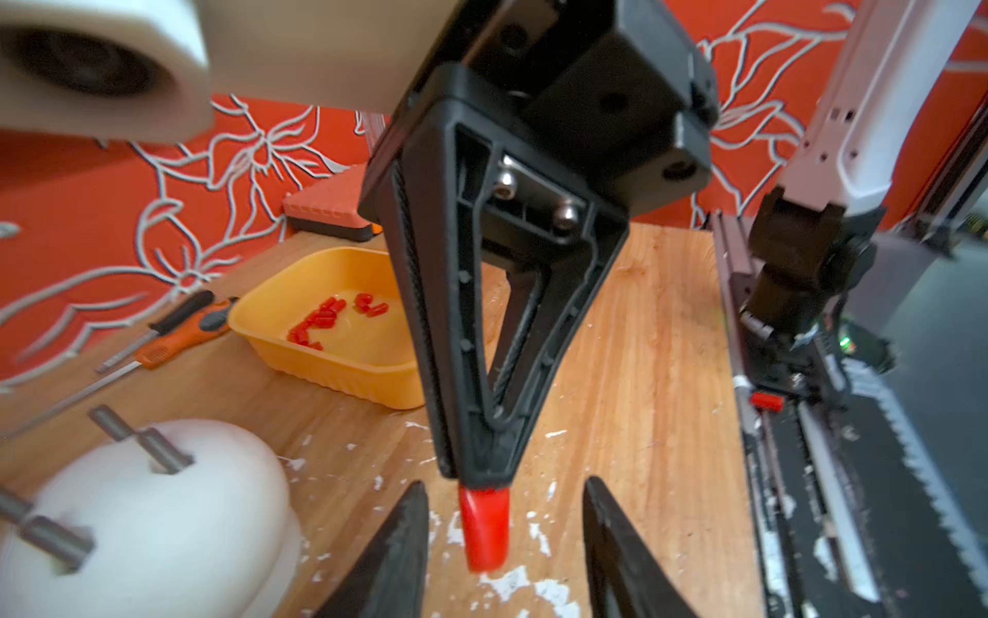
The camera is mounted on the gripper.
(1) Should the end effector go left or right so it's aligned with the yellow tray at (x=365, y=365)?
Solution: Left.
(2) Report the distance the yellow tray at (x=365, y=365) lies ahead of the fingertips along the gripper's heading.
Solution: About 174 mm.
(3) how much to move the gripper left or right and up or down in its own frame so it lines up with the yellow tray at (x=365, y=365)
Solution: Left by 113 mm and down by 91 mm.
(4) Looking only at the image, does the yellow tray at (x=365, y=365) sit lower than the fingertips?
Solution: No.
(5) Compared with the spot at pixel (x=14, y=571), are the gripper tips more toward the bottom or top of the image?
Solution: Top.
